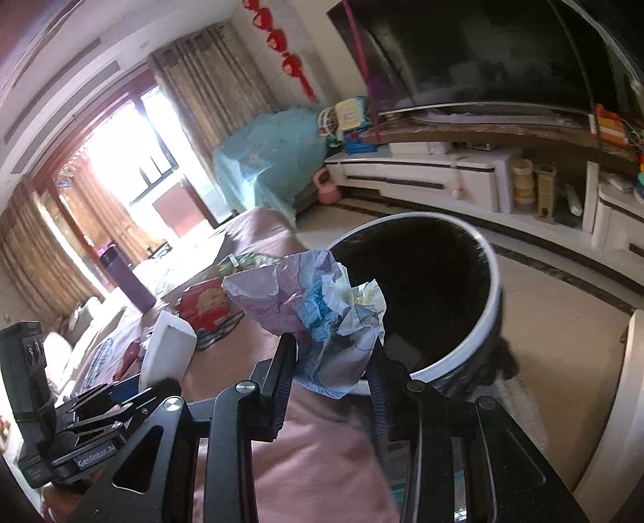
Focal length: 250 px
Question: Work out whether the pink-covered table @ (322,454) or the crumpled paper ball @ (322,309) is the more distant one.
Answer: The pink-covered table

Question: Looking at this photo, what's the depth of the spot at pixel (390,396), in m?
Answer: About 0.074 metres

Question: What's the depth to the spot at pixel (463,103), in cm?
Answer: About 71.3 centimetres

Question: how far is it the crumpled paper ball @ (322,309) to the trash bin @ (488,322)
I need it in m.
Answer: About 0.117 metres

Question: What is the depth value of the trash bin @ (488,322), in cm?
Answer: About 14.2 centimetres

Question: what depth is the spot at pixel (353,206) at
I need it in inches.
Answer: About 61.5 inches

